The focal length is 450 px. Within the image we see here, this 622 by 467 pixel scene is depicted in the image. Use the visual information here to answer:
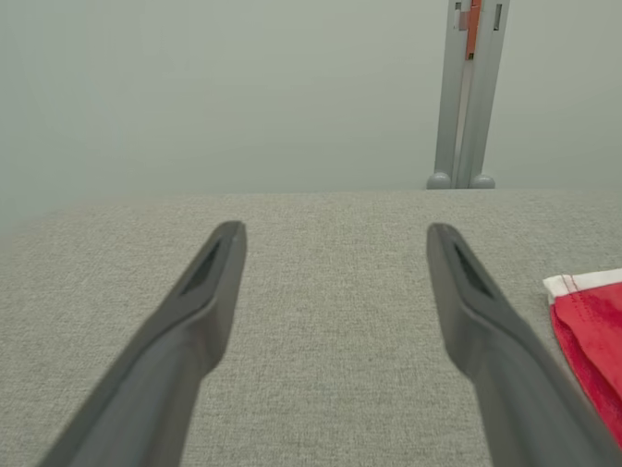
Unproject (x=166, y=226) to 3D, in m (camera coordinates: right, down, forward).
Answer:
(-0.125, -0.007, 0.397)

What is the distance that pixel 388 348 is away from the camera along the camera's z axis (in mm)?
255

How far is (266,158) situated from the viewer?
2.448 ft

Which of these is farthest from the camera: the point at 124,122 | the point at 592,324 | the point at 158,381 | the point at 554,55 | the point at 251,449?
the point at 124,122

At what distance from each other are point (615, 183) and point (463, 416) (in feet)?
2.287

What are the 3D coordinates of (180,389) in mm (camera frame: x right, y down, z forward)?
(-20, 24, 71)

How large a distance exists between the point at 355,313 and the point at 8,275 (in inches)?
10.69

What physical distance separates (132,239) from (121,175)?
440 mm

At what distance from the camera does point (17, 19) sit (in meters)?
0.641

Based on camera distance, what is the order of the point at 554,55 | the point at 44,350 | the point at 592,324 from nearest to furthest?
the point at 592,324 < the point at 44,350 < the point at 554,55

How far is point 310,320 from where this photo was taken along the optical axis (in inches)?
10.87

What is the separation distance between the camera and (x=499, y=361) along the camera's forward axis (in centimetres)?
7.5

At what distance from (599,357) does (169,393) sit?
0.231 meters

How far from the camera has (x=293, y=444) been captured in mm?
212

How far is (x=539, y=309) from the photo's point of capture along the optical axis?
0.270 meters

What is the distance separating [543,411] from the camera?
0.066 meters

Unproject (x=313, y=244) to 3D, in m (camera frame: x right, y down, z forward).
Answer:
(0.003, 0.008, 0.348)

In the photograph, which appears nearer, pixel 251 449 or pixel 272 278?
pixel 251 449

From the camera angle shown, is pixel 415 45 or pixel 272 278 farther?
pixel 415 45

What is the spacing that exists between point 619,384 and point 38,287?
36.7 cm

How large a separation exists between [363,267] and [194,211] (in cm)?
18.0

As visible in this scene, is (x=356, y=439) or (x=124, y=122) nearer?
(x=356, y=439)

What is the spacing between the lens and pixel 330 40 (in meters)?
0.644
